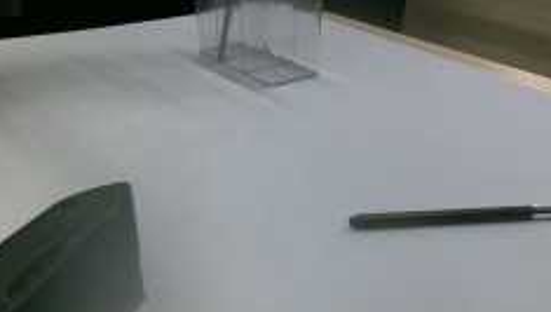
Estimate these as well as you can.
Q: Report the depth value at the spot at pixel (531, 118). Tell me briefly.
A: 0.384 metres from the camera.
Q: Please tell me the depth of the spot at pixel (481, 170) as seen from the camera. Tell me briefly.
A: Depth: 0.315 metres.
Q: Is the spot at pixel (437, 24) farther from the camera than the spot at pixel (247, 15), or is it the other way around? Tell me briefly.
A: That would be the spot at pixel (437, 24).
Q: Estimate how far from the lens the spot at pixel (273, 146) is. Tell me briefly.
A: 0.350 metres from the camera.
Q: Not the pixel distance, the real one: how far is the spot at pixel (36, 8) from the spot at pixel (437, 24)? Tell me briefly.
A: 1.322 metres
Q: Given 1.8 metres, is the spot at pixel (36, 8) nearer the camera than that?
A: yes
